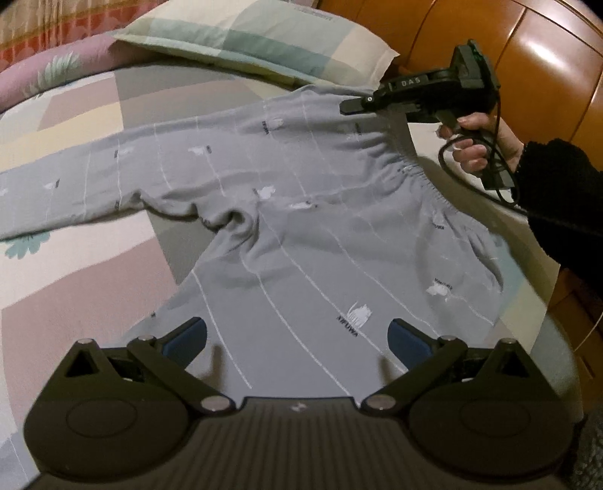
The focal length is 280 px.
(1) which is deeper point column 386, row 241 or the checked pillow @ column 264, row 42
Answer in a sentence.
Solution: Comparing the checked pillow @ column 264, row 42 and point column 386, row 241, the more distant object is the checked pillow @ column 264, row 42.
(2) which is deeper point column 359, row 314 or point column 489, row 130
Answer in a sentence.
Solution: Comparing point column 489, row 130 and point column 359, row 314, the more distant object is point column 489, row 130.
(3) which is deeper point column 172, row 61 or point column 73, row 285
Answer in a sentence.
Solution: Comparing point column 73, row 285 and point column 172, row 61, the more distant object is point column 172, row 61.
(4) which is deeper the patchwork pastel bedsheet @ column 75, row 264 or point column 415, row 112
Answer in a sentence.
Solution: Comparing point column 415, row 112 and the patchwork pastel bedsheet @ column 75, row 264, the more distant object is point column 415, row 112.
(5) How far into the scene is point column 222, row 120, counting from the camera? Answer in a sentence.
Solution: Seen from the camera, point column 222, row 120 lies at a depth of 35.0 cm.
(6) Work out how far point column 489, row 130 is from the checked pillow @ column 264, row 42. Answer in a sentence.
Solution: Taking depth into account, point column 489, row 130 and the checked pillow @ column 264, row 42 are 45.5 cm apart.
